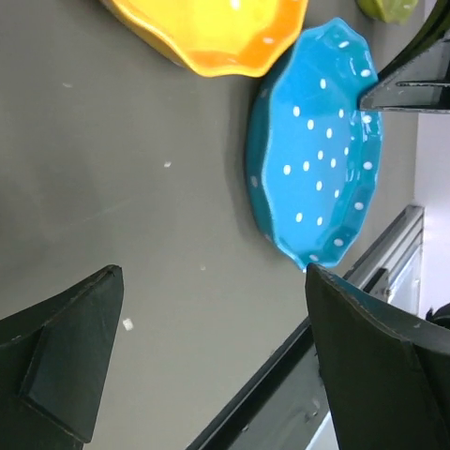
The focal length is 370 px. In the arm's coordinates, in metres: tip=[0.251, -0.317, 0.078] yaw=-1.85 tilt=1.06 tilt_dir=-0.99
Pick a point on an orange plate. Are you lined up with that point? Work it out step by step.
Orange plate: at (218, 37)
Where the gripper would land if it went straight down: (121, 250)
Error right in the picture ≈ 0.056 m
Error up in the picture ≈ 0.114 m
Picture right, in the arm's axes = (cos(yaw), sin(yaw)) = (cos(-1.85), sin(-1.85)) = (-0.276, -0.961)
Picture up, in the arm's axes = (-sin(yaw), cos(yaw)) = (0.961, -0.276)
Move = error right × picture right + error up × picture up = 0.056 × (-0.276, -0.961) + 0.114 × (0.961, -0.276) = (0.094, -0.085) m
New position = tip + move = (0.251, -0.317) + (0.094, -0.085) = (0.345, -0.402) m
Distance to move = √(0.094² + (-0.085)²) = 0.127 m
Lined up (within 0.02 m)? 0.127 ≥ 0.02, so no
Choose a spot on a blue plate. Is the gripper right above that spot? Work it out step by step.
Blue plate: at (314, 145)
Where the gripper would land if it went straight down: (121, 250)
Error right in the picture ≈ 0.187 m
Error up in the picture ≈ 0.061 m
Picture right, in the arm's axes = (cos(yaw), sin(yaw)) = (cos(-1.85), sin(-1.85)) = (-0.276, -0.961)
Picture up, in the arm's axes = (-sin(yaw), cos(yaw)) = (0.961, -0.276)
Move = error right × picture right + error up × picture up = 0.187 × (-0.276, -0.961) + 0.061 × (0.961, -0.276) = (0.007, -0.197) m
New position = tip + move = (0.251, -0.317) + (0.007, -0.197) = (0.258, -0.514) m
Distance to move = √(0.007² + (-0.197)²) = 0.197 m
Lined up (within 0.02 m)? 0.197 ≥ 0.02, so no
